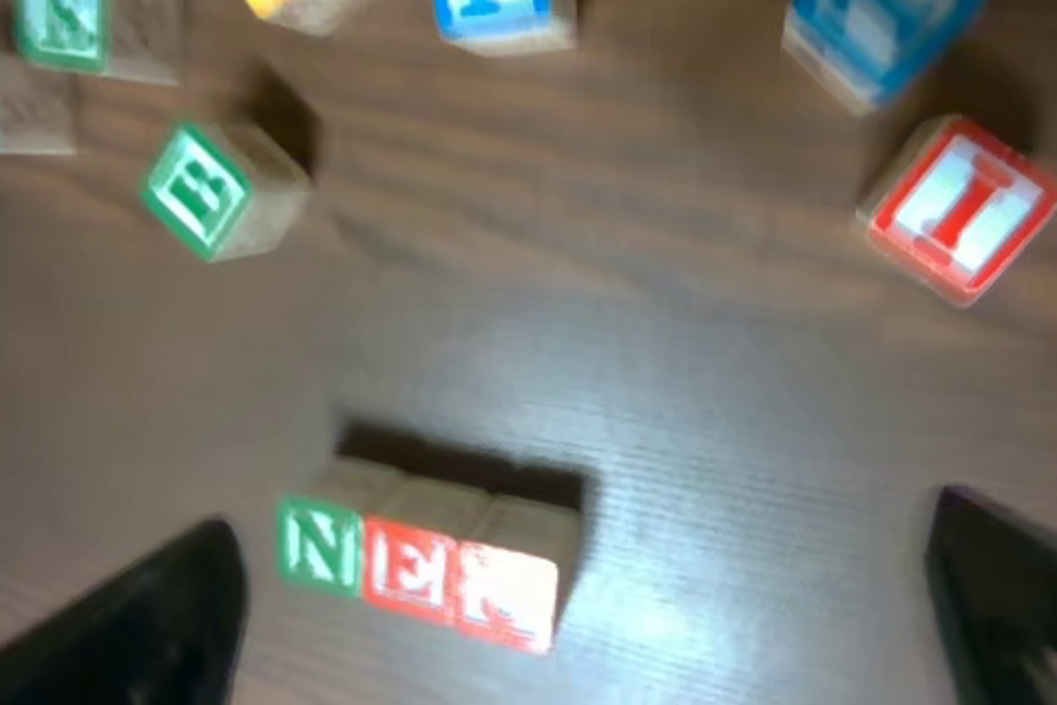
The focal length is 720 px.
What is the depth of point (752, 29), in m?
0.190
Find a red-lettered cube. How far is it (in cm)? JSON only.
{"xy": [963, 204], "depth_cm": 15.8}
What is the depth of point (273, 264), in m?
0.240
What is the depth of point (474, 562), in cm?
20.8
